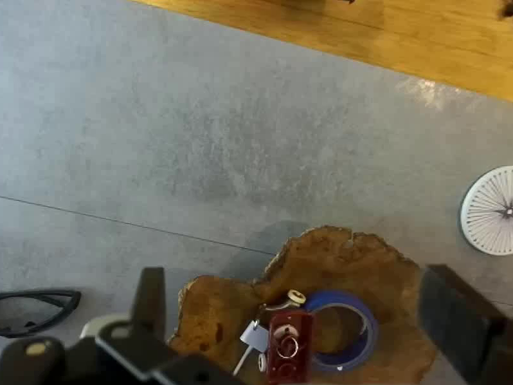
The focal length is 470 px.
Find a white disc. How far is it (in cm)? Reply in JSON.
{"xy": [507, 210], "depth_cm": 52.9}
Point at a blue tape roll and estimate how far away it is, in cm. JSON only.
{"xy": [365, 347], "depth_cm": 52.7}
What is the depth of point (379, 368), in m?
0.553
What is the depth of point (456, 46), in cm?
121.6
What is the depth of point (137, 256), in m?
0.532
